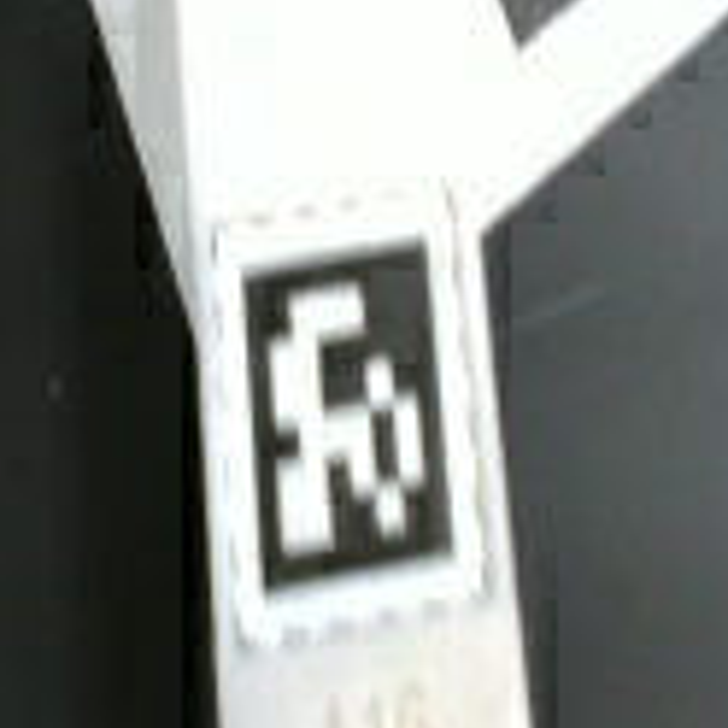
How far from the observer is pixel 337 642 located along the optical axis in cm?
9.0

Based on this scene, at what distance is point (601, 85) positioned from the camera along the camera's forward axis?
135 mm

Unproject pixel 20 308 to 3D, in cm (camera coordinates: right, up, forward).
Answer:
(-4.6, 0.4, 12.2)

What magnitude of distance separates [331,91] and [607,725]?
0.193 ft

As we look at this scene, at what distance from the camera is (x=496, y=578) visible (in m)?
0.093

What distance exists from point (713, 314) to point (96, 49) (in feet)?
0.286

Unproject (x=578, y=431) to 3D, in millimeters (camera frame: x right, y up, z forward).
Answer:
(28, -5, 127)

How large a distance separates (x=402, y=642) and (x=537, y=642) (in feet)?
0.120

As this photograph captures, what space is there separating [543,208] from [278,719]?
62 mm

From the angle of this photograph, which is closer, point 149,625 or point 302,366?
point 302,366

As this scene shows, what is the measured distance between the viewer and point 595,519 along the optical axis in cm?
12.5

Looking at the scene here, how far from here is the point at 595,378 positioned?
0.128 m

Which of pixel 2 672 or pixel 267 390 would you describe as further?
pixel 2 672

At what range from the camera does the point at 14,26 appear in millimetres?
128

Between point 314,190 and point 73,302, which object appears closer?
point 314,190

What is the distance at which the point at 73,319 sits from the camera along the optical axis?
0.122 m

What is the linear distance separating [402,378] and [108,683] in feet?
0.155

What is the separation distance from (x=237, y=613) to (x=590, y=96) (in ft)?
0.236

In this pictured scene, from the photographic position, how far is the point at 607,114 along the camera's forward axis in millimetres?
134

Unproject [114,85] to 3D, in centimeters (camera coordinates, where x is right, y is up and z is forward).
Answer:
(-3.5, 2.2, 12.8)

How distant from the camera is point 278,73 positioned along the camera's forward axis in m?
0.099
